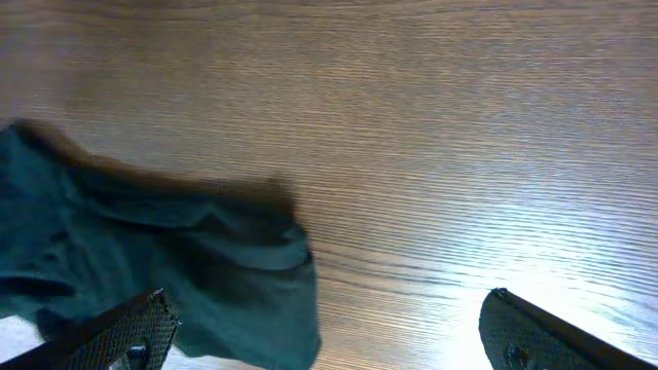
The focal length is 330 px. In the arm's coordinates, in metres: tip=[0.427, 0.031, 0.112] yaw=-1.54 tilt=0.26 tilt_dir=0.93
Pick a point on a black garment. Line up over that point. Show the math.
Black garment: pixel (106, 237)
Spot straight below the gripper: (366, 190)
Error right in the picture ≈ -0.168 m
Error up in the picture ≈ -0.035 m
Picture right, in the arm's axes = (cos(yaw), sin(yaw)) = (cos(-1.54), sin(-1.54)) = (0.031, -1.000)
Picture up, in the arm's axes = (-sin(yaw), cos(yaw)) = (1.000, 0.031)
Move = error right × picture right + error up × picture up = -0.168 × (0.031, -1.000) + (-0.035) × (1.000, 0.031) = (-0.040, 0.167) m
New position = tip + move = (0.427, 0.031) + (-0.040, 0.167) = (0.387, 0.198) m
Distance to move = √((-0.040)² + 0.167²) = 0.172 m
Lined up already (within 0.02 m)? 0.172 ≥ 0.02, so no
